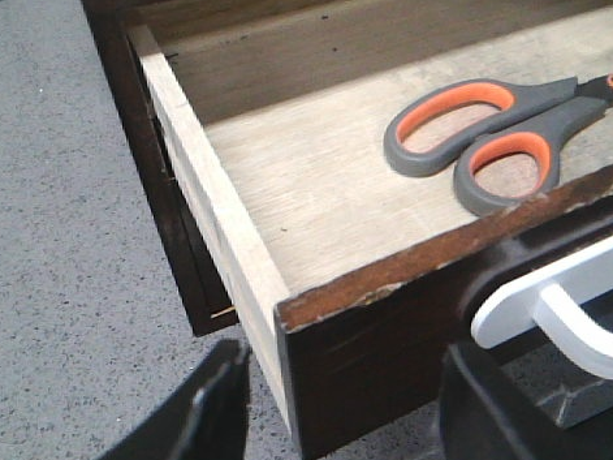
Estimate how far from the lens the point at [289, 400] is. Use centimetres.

Around 17.3 centimetres.

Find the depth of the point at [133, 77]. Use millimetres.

Around 255 millimetres.

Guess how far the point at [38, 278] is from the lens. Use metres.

Around 0.416 metres.

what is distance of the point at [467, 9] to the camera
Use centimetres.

Around 37.3 centimetres.

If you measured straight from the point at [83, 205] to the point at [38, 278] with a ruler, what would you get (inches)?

Around 2.6 inches.

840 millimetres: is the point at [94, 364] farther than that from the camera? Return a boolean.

False

